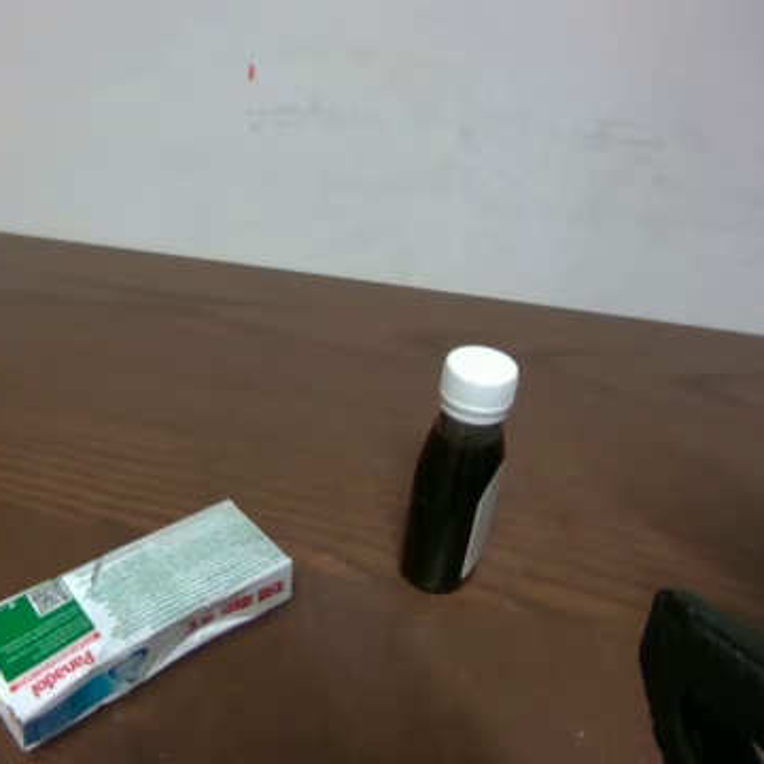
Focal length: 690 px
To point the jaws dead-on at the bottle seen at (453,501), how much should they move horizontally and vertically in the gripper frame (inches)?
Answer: 2.6 inches to the right, then 4.0 inches down
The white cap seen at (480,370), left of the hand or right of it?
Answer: Right
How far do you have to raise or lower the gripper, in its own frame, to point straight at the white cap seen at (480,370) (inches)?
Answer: 1.7 inches down
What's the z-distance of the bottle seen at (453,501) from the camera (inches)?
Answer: 11.5 inches
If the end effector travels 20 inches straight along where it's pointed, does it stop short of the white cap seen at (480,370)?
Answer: No
